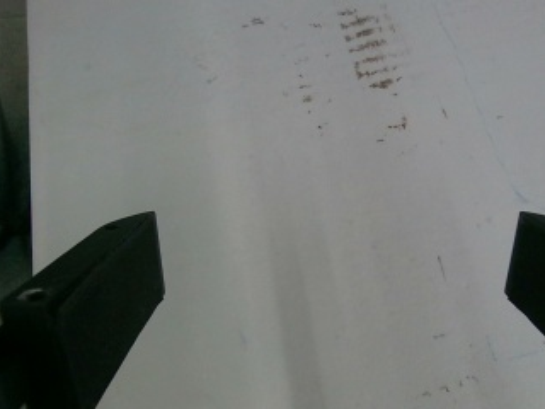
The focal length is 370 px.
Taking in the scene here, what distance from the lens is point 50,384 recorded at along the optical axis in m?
0.064

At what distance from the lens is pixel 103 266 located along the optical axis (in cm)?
7.3

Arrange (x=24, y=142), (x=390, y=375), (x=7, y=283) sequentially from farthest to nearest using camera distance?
(x=24, y=142) → (x=7, y=283) → (x=390, y=375)

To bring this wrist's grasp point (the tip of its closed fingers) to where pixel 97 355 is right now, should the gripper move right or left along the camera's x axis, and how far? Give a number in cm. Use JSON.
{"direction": "left", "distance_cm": 5.0}

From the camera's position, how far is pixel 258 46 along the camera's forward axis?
0.267m

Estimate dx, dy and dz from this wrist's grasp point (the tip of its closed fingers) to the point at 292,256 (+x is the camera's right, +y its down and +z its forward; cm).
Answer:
(-0.5, 2.5, 11.2)

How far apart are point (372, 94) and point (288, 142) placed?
0.226ft

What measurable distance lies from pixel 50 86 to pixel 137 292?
0.779 ft

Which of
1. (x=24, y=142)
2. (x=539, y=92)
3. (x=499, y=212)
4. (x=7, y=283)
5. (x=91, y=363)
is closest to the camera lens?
(x=91, y=363)

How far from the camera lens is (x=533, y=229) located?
82mm

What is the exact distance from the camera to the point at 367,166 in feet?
0.781

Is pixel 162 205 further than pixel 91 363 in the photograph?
Yes

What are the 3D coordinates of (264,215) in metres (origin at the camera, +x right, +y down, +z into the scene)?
(-0.004, 0.007, 0.231)

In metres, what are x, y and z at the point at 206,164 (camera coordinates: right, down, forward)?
(-0.042, -0.026, 0.242)

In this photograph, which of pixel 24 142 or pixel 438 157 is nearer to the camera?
pixel 438 157

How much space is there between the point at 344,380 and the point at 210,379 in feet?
0.243

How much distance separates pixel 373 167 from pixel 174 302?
14.8 centimetres

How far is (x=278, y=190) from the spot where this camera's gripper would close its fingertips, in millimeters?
126

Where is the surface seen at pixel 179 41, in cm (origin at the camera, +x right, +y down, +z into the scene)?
(-6.6, -11.7, 27.0)

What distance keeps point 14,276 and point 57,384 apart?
1.167 ft

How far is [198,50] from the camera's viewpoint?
268 mm

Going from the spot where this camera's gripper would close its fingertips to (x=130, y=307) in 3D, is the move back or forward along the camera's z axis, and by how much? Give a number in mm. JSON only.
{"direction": "back", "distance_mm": 29}

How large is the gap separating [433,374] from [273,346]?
0.091 metres

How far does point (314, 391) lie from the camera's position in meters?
0.201

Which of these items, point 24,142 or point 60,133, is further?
point 24,142

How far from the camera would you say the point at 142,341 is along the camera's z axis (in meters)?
0.212

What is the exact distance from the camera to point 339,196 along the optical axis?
23.3 centimetres
